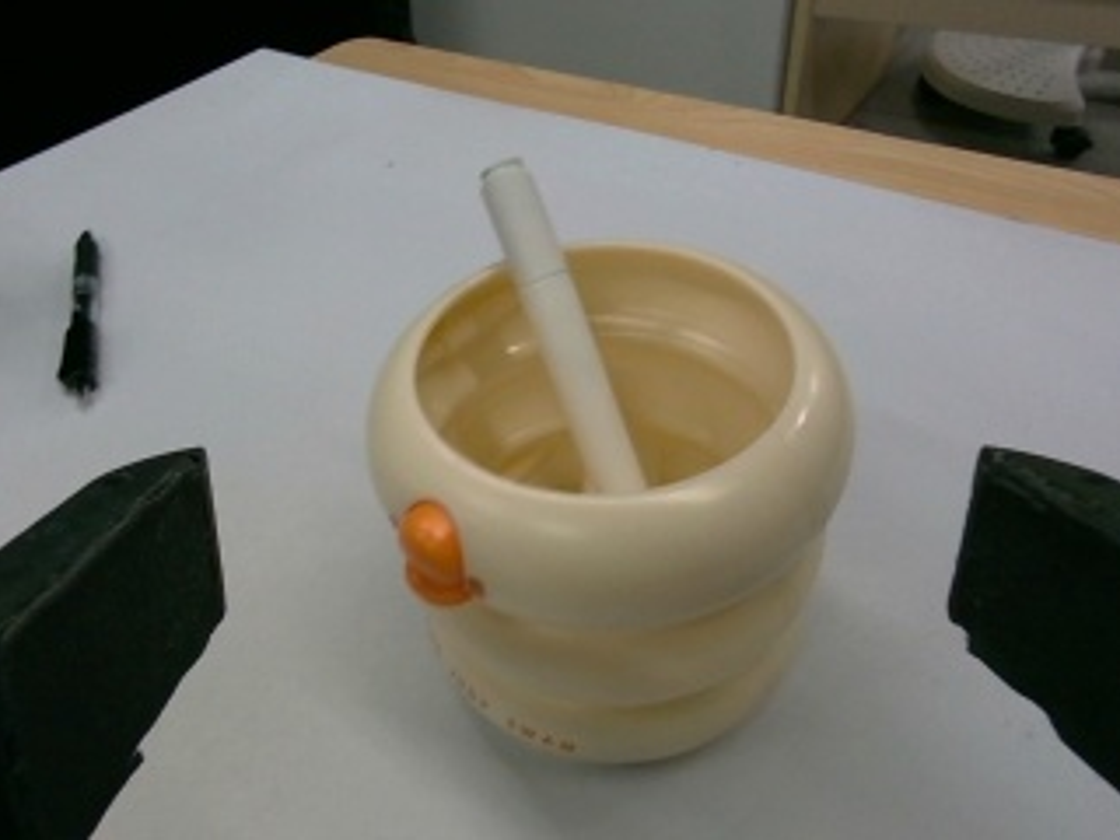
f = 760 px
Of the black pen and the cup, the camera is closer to the cup.
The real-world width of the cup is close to 10.1 cm.
